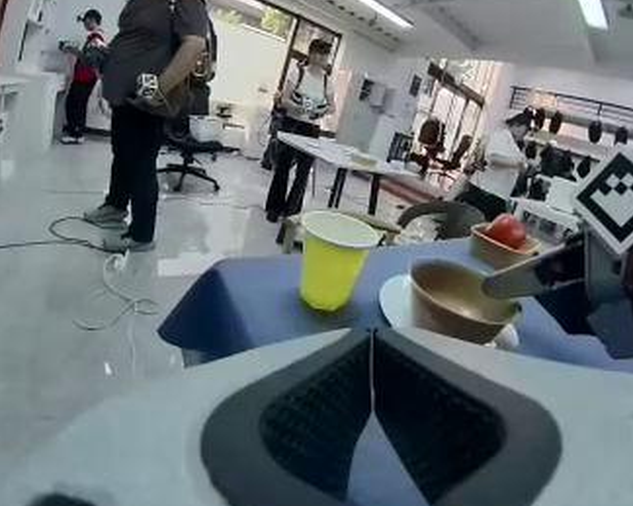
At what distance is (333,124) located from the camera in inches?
193.07

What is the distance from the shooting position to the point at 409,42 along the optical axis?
4.234 meters

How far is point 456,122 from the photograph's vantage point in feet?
14.203

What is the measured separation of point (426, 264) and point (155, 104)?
1461 millimetres

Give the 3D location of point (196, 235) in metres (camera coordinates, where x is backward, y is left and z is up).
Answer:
(-2.007, 0.821, 0.100)

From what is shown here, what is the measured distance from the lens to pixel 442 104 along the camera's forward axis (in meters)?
4.297

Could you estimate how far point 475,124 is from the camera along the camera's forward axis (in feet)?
13.949

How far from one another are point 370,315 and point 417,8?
4.263m

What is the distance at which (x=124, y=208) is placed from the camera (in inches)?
68.61

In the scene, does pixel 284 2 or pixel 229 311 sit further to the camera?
pixel 284 2

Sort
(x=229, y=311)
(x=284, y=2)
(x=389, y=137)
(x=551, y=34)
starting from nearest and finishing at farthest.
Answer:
(x=229, y=311) < (x=551, y=34) < (x=284, y=2) < (x=389, y=137)

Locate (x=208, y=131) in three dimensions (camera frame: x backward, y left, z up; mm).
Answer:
(-2544, 1033, 1072)

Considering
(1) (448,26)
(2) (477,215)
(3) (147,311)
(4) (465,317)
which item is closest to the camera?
(4) (465,317)

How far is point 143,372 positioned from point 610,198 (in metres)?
1.314

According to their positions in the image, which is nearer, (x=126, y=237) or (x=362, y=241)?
(x=362, y=241)

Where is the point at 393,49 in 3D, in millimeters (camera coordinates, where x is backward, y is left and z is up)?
(-4575, -1375, 3824)

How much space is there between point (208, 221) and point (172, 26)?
54.93 inches

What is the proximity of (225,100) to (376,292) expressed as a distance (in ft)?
16.157

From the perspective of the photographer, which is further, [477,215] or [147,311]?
[477,215]

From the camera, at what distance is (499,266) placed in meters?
0.472

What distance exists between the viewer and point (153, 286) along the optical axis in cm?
145.0

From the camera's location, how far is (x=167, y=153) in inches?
133.29

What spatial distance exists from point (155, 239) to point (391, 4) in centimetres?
434.0
